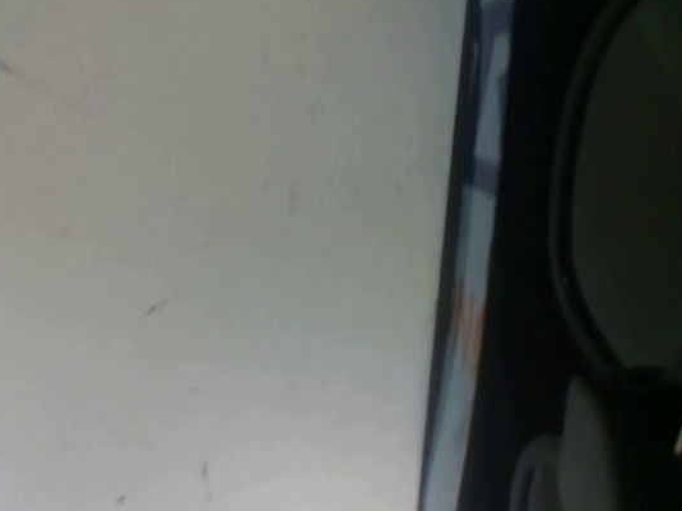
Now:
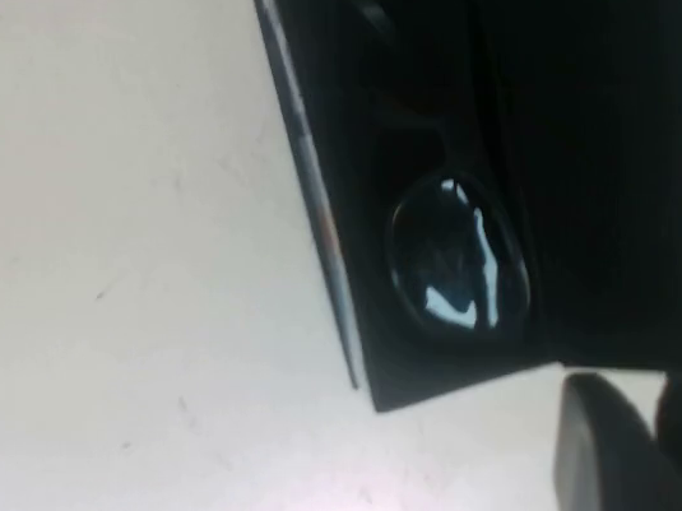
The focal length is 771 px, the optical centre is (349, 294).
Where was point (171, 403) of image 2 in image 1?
[199, 457]
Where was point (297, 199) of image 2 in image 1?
[429, 261]
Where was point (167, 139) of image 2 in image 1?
[294, 143]
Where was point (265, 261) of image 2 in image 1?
[365, 324]
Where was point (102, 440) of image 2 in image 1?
[104, 476]
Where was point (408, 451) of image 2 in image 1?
out of view
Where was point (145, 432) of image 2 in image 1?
[158, 482]
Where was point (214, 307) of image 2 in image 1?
[286, 361]
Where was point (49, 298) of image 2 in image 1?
[91, 294]
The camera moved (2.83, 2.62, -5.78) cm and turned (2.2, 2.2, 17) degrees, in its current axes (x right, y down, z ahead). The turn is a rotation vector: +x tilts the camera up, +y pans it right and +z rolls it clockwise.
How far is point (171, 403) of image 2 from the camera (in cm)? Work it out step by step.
Match in image 1: (199, 457)
Lens distortion: small
Corrected for the turn = (199, 457) rotated by (-2.2, -2.2, -17) degrees = (227, 531)
Shift in y = 531 − 403 = 128 px
Pixels from centre = 531 − 294 = 237 px
Depth = (focal length × move down − pixels from centre × move ahead) ÷ shift = (771 × 2.62 − 237 × (-5.78)) ÷ 128 = (2020.02 − (-1369.86)) ÷ 128 = 3389.88 ÷ 128 = 26.5 cm
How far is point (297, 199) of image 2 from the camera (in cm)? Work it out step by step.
Match in image 1: (429, 261)
Lens distortion: small
Corrected for the turn = (429, 261) rotated by (-2.2, -2.2, -17) degrees = (391, 273)
Shift in x = 391 − 297 = 94 px
Pixels from centre = 391 − 349 = 42 px
Depth = (focal length × move right − pixels from centre × move ahead) ÷ shift = (771 × 2.83 − 42 × (-5.78)) ÷ 94 = (2181.93 − (-242.76)) ÷ 94 = 2424.69 ÷ 94 = 25.8 cm
